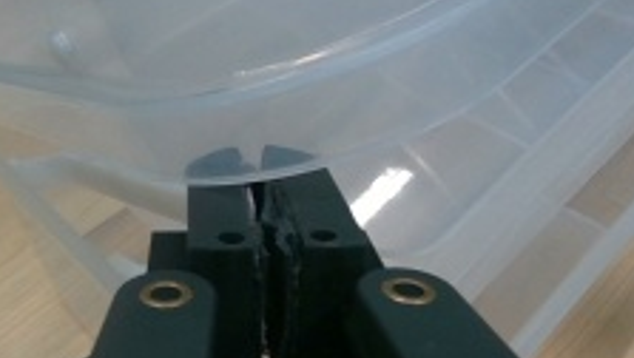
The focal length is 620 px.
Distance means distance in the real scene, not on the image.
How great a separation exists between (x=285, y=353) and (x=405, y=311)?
0.022 m

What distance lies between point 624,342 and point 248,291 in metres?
0.225

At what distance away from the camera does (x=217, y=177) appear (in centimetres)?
11.4

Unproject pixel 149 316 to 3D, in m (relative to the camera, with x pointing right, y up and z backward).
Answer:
(-0.020, -0.017, -0.071)

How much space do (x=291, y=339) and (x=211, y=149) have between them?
47mm

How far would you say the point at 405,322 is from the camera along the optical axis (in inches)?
2.93

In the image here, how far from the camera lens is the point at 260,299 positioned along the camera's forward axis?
0.089m

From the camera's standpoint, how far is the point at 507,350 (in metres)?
0.071

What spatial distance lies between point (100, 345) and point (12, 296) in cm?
22.1

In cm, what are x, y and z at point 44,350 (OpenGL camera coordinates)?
(-11.3, -7.1, -23.7)

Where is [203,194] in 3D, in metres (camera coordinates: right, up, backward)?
(-0.020, -0.003, -0.104)

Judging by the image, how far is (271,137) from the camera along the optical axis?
5.00 inches

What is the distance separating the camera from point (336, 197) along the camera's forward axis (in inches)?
4.06

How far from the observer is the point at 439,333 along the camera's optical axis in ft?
0.239

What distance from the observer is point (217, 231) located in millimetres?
90

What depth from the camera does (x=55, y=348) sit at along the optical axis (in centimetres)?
23.8
